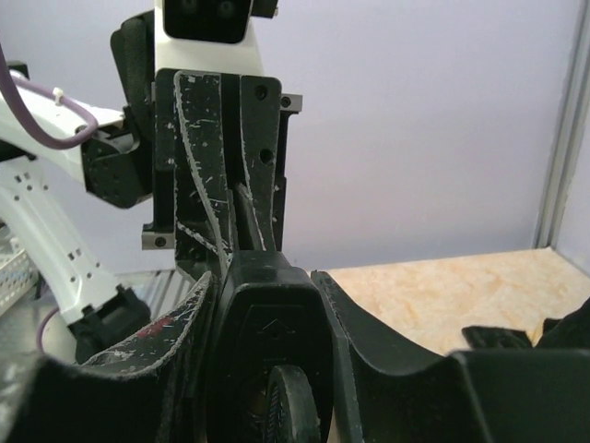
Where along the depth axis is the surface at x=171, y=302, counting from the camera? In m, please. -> 0.718 meters
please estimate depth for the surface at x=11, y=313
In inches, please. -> 28.0 inches
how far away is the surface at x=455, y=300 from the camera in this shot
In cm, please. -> 66.5 centimeters
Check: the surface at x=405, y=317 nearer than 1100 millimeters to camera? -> Yes
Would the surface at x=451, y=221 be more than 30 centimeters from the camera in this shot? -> Yes
